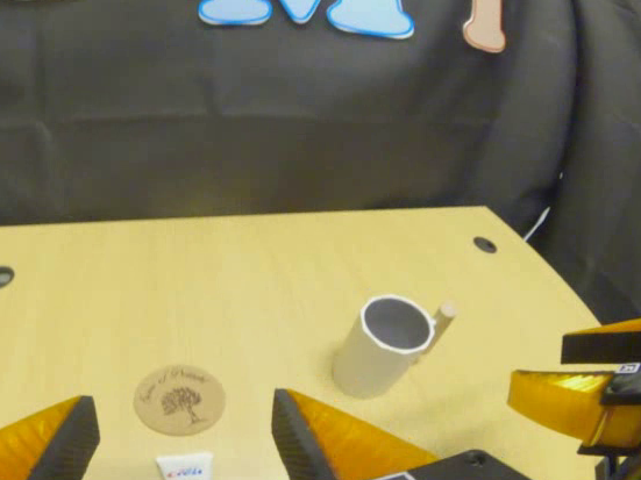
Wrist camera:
Prompt: The round coaster — depth? Reply in plain English.
Response: The photo places the round coaster at a depth of 33.0 cm.

Prompt: Measure how far the point at (263, 302) and the point at (9, 262) are from each other. Reply in plain English.
Response: distance from the point at (263, 302) to the point at (9, 262) is roughly 39.8 cm

Prompt: Note to self: check how much farther the point at (212, 277) is from the camera than the desktop at (92, 294). Reply in plain English.
Response: Relative to the camera, the point at (212, 277) is deeper than the desktop at (92, 294) by 9.3 cm.

